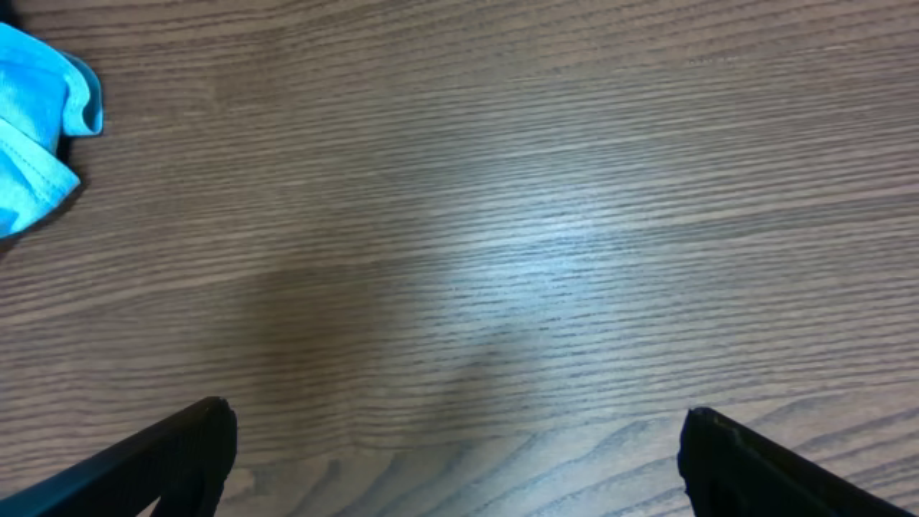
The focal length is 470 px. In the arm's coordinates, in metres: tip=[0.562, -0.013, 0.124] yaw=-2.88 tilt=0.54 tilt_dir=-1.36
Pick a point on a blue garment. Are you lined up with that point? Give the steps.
Blue garment: pixel (49, 85)
Going straight down, the gripper lands at: (451, 353)
Offset right in the picture ≈ -0.179 m
Offset up in the picture ≈ 0.118 m
Picture right, in the arm's axes = (cos(yaw), sin(yaw)) = (cos(-2.88), sin(-2.88)) = (-0.966, -0.259)
Picture up, in the arm's axes = (-sin(yaw), cos(yaw)) = (0.259, -0.966)
Move = offset right · picture right + offset up · picture up = -0.179 · (-0.966, -0.259) + 0.118 · (0.259, -0.966) = (0.203, -0.068) m
Target = tip + move = (0.562, -0.013) + (0.203, -0.068) = (0.765, -0.081) m
Length of the move = √(0.203² + (-0.068)²) = 0.214 m
Lined up (within 0.02 m)? 0.214 ≥ 0.02, so no
